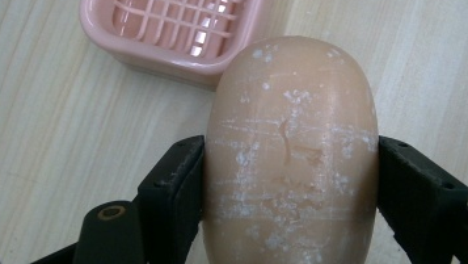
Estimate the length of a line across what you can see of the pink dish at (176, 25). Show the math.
Real size ≈ 7.7 cm
Edges: (87, 32), (251, 32)
Apparent size = 251 − 87 = 164 px
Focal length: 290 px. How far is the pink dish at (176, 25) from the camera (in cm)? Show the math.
Distance = focal length × real size / apparent size = 290 × 7.7 / 164 = 13.6 cm
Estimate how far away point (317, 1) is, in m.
0.168
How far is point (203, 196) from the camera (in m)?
0.086
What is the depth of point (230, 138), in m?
0.081
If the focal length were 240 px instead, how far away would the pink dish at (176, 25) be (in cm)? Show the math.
Distance = focal length × real size / apparent size = 240 × 7.7 / 164 = 11.3 cm
